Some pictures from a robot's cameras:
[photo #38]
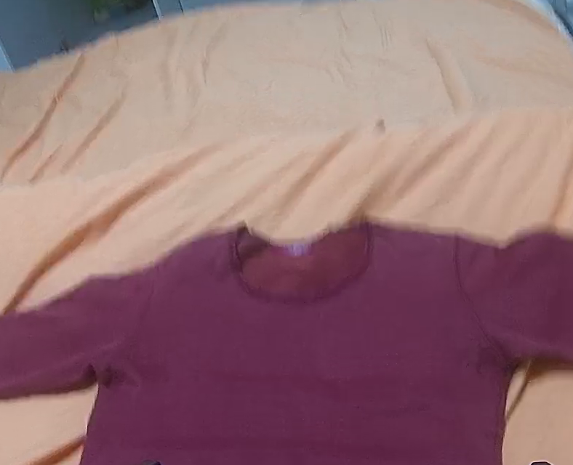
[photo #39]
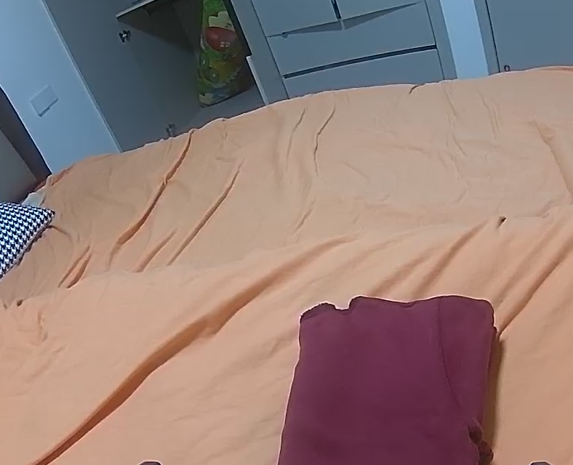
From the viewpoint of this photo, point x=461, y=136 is 113cm away.
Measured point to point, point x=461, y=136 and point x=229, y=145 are 67cm apart.
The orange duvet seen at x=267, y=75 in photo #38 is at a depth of 116cm.
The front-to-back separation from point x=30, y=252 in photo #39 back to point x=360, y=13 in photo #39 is 94cm.
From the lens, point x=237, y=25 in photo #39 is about 234cm away.
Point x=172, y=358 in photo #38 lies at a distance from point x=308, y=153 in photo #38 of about 32cm.
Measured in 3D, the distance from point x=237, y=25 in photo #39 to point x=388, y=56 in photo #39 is 76cm.
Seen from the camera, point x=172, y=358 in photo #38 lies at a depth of 53cm.
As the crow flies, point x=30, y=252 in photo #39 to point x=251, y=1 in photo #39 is 168cm.
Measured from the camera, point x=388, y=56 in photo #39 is 258cm away.
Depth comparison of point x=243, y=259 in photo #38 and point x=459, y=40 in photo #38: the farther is point x=459, y=40 in photo #38.
